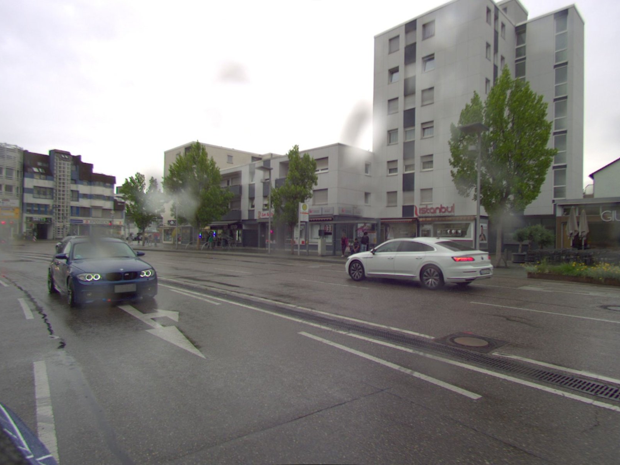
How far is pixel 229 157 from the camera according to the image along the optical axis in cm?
6026

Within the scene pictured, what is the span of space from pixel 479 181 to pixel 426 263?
32.4 ft

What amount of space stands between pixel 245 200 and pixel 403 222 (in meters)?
18.6

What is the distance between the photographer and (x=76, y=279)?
8.42 meters

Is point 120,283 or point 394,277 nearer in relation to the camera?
point 120,283

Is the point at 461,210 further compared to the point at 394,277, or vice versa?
the point at 461,210

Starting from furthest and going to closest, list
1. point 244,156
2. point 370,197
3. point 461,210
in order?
point 244,156 > point 370,197 > point 461,210

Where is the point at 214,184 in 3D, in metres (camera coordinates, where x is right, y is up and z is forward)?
(-9.95, 4.94, 40.83)

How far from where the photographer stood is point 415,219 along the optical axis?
32798 millimetres

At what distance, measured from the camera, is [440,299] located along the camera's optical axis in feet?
31.3

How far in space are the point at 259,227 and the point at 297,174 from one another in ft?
57.6

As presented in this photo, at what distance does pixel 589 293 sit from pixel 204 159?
3664 cm

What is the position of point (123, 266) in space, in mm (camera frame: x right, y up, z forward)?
(-4214, -739, 8824)

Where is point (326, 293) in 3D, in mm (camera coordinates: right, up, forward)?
(417, -1531, 10044)

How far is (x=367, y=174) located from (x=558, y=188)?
52.1 feet

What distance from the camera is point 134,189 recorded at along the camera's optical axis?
50.8 meters

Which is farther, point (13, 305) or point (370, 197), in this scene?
point (370, 197)

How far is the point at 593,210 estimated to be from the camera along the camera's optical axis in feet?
87.7

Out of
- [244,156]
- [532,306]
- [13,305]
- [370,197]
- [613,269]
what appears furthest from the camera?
[244,156]

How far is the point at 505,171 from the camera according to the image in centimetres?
2042

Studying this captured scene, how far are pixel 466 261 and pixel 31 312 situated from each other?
969 centimetres

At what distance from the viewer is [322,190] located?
3450 cm

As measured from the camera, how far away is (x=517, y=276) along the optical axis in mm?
10054
